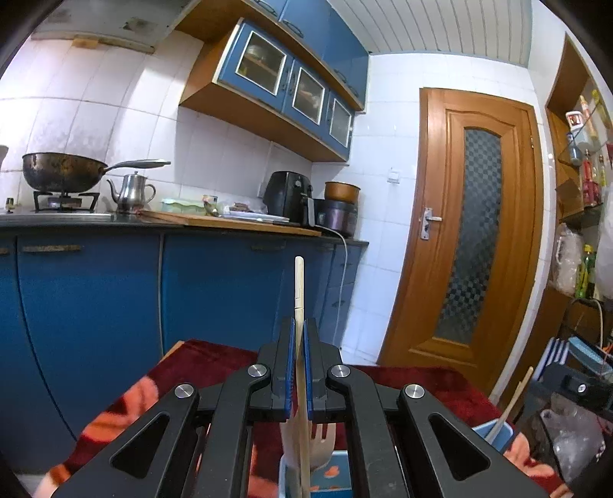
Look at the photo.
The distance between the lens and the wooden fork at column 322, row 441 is 4.1 inches.
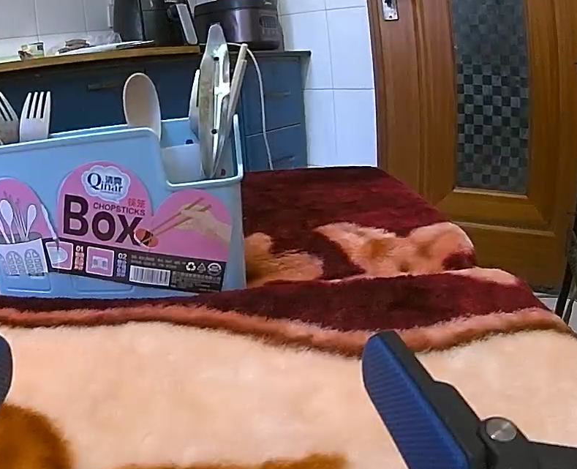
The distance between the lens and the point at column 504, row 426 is 3.0 inches.
